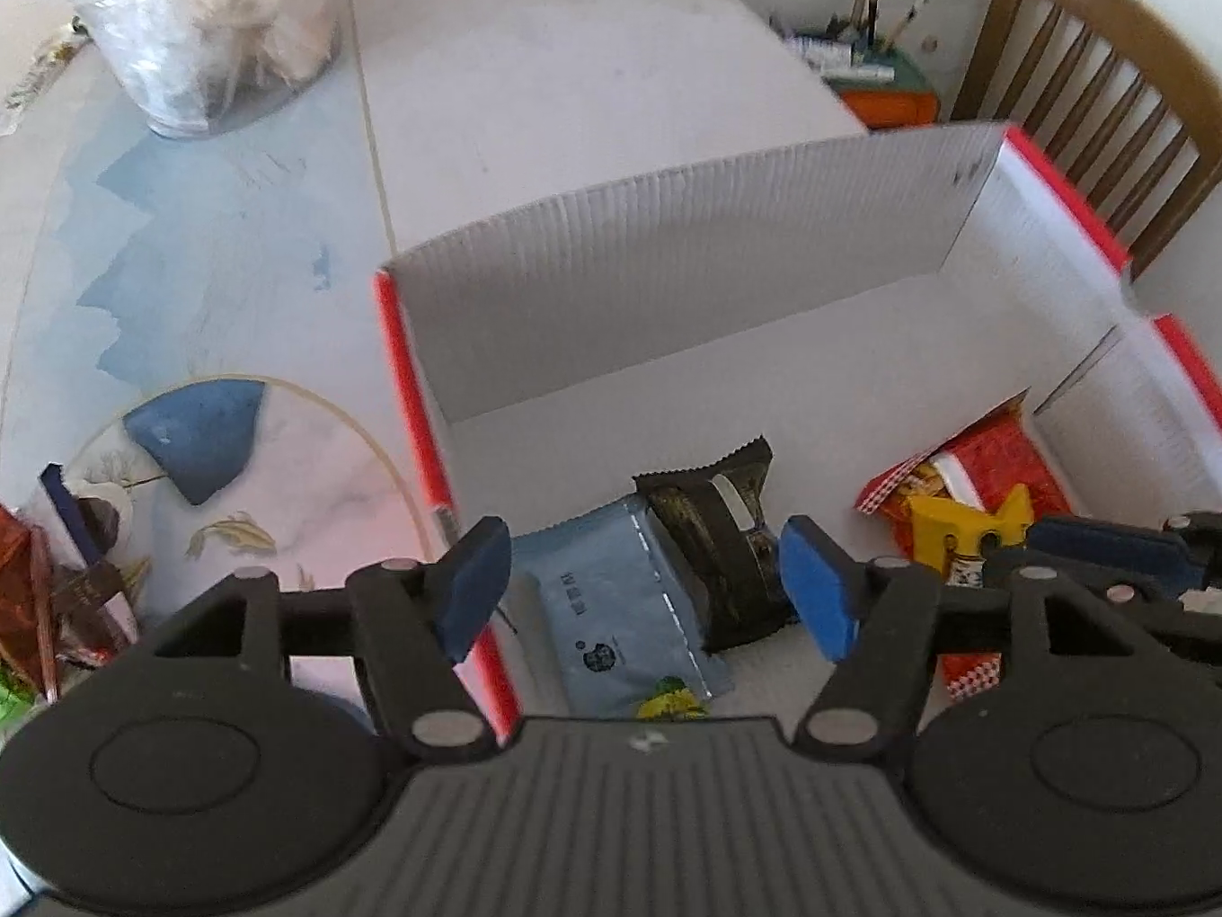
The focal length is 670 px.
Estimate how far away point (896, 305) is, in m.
0.335
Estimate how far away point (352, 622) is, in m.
0.084
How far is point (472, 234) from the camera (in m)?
0.212
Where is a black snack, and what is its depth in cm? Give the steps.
Pixel: (711, 511)
Edge pixels: (703, 467), (757, 640)
Span in pixels = sqrt((757 - 703)^2 + (640 - 467)^2) = 181 px
Real span ≈ 6.9 cm
Distance from the camera = focal length * real span / span in pixels = 670 * 6.9 / 181 = 25.5 cm
